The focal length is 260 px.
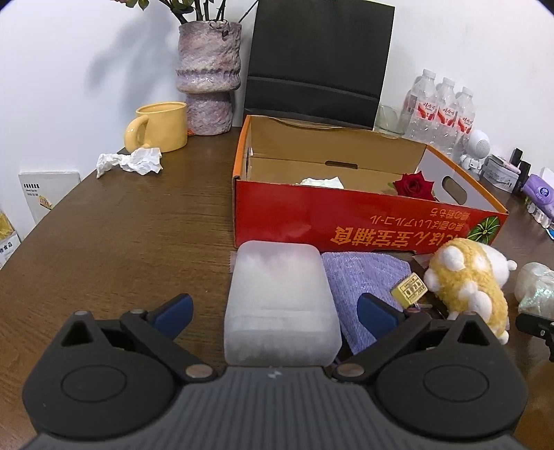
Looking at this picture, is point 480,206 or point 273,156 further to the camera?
point 273,156

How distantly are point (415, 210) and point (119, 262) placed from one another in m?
0.27

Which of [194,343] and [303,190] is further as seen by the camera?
[303,190]

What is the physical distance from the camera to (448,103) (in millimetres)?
464

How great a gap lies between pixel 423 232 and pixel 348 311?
127 mm

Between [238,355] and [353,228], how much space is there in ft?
0.47

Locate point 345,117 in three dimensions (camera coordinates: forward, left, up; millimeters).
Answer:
(450, -133, 219)

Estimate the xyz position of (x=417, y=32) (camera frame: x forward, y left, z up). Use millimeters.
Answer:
(401, -330, 469)

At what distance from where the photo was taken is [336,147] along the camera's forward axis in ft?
1.31

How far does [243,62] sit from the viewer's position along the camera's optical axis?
468 mm

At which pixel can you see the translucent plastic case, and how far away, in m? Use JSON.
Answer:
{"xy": [281, 301], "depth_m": 0.140}

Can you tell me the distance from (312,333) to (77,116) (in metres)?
0.84

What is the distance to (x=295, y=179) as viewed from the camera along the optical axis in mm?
362

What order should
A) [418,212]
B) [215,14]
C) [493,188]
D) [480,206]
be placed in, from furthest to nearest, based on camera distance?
[493,188], [215,14], [480,206], [418,212]

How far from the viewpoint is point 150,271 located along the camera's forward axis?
0.20 meters

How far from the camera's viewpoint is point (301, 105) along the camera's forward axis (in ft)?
1.46

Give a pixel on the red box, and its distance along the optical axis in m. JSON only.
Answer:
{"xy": [364, 217], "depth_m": 0.209}

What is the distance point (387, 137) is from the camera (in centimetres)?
38.8

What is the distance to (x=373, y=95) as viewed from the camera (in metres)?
0.42
